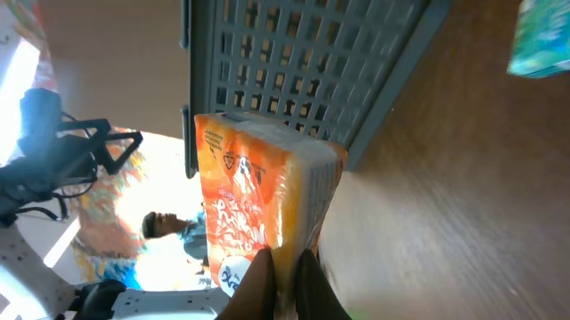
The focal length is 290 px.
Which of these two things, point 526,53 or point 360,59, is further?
point 360,59

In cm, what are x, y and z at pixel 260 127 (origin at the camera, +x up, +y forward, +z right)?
(1.1, 10.2, -0.8)

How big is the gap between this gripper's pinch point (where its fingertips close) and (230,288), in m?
0.040

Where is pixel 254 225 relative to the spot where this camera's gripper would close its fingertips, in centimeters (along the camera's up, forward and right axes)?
(1.3, 0.2, -0.9)

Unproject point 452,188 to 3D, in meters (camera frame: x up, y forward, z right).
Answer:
(-0.027, 0.269, 0.160)

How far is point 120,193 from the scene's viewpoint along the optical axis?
3.210m

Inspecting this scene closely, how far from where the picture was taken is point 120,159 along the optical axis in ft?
1.457

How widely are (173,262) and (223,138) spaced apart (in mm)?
3967

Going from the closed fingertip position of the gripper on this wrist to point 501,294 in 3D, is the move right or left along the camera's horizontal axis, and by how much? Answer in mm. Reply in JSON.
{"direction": "right", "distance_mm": 156}

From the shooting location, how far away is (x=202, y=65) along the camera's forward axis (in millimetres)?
338

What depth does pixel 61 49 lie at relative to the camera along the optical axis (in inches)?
31.76

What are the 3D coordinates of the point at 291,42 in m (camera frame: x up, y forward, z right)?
(0.136, 0.335, 0.011)

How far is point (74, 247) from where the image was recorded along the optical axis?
3534 mm

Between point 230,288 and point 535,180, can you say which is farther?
point 535,180

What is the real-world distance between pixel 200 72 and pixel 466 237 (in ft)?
1.054

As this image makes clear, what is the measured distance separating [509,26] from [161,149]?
3.110 m

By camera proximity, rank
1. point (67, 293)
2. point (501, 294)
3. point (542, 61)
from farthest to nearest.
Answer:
point (67, 293), point (501, 294), point (542, 61)

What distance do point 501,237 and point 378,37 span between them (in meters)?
0.245

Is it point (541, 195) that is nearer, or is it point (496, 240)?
point (541, 195)

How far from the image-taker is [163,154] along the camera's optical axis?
118.61 inches

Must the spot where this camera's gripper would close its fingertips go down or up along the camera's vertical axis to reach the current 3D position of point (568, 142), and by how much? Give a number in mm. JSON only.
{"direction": "up", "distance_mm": 45}

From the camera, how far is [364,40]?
0.340m

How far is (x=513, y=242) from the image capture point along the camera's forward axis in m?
0.202

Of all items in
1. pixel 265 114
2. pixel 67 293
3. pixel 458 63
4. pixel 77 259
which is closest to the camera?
pixel 458 63

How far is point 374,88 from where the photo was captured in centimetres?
39.0

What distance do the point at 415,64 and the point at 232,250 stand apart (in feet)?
1.178

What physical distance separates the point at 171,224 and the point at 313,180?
2.120 meters
